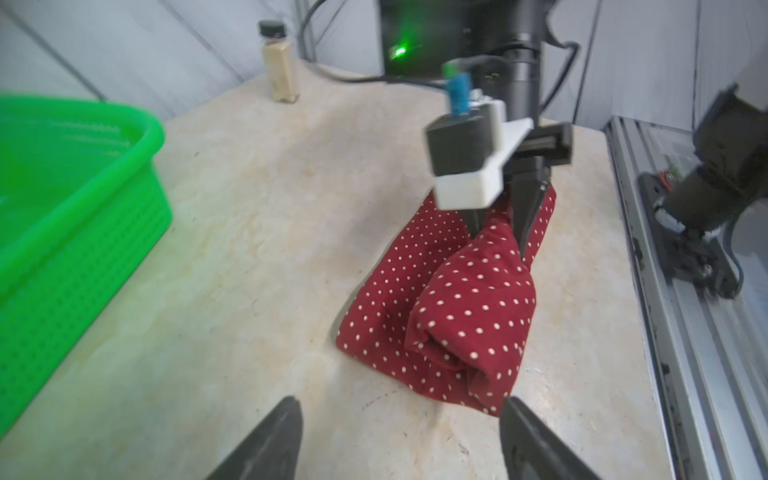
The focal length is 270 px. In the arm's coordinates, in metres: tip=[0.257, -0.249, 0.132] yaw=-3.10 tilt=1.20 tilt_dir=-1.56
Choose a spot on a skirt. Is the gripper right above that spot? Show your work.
Skirt: pixel (469, 298)
Where the gripper would land: (377, 448)
Offset right in the picture ≈ 0.051 m
Offset up in the picture ≈ 0.061 m
Picture right, in the arm's axes = (cos(yaw), sin(yaw)) = (cos(-3.10), sin(-3.10)) = (-0.999, -0.042)
Picture up, in the arm's axes = (-sin(yaw), cos(yaw)) = (0.042, -0.999)
Move = offset right · picture right + offset up · picture up = 0.051 · (-0.999, -0.042) + 0.061 · (0.042, -0.999) = (-0.048, -0.063) m
New position = tip + move = (0.257, -0.249) + (-0.048, -0.063) = (0.209, -0.312) m
Distance to move = √((-0.048)² + (-0.063)²) = 0.079 m
Lined up (within 0.02 m)? 0.079 ≥ 0.02, so no
